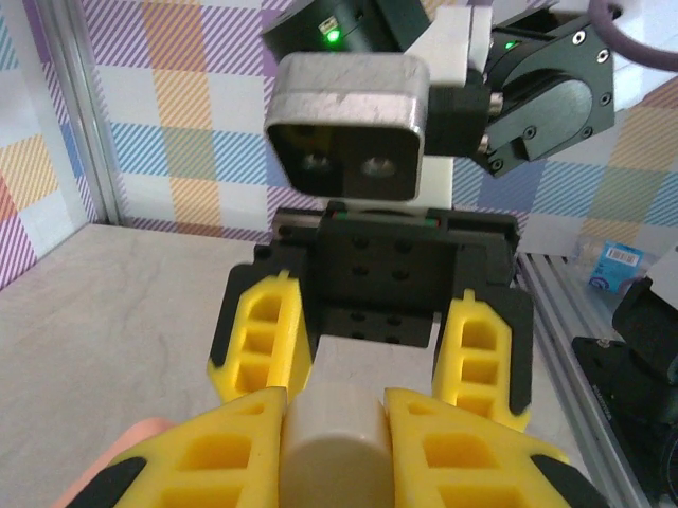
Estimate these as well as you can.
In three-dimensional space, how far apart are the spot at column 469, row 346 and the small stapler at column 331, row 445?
Around 8.2 cm.
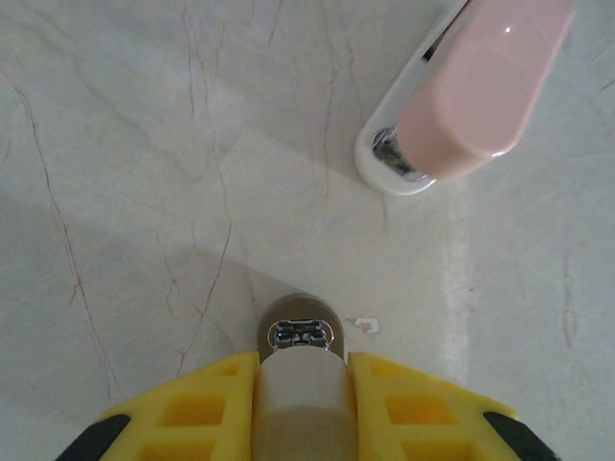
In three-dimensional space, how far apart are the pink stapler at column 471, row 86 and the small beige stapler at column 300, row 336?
Around 7.8 cm.
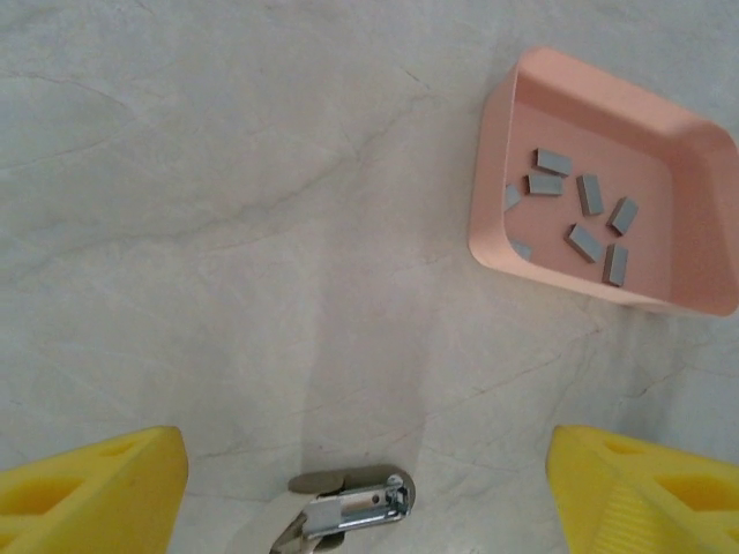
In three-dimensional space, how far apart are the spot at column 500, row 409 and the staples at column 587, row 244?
Around 12.2 cm.
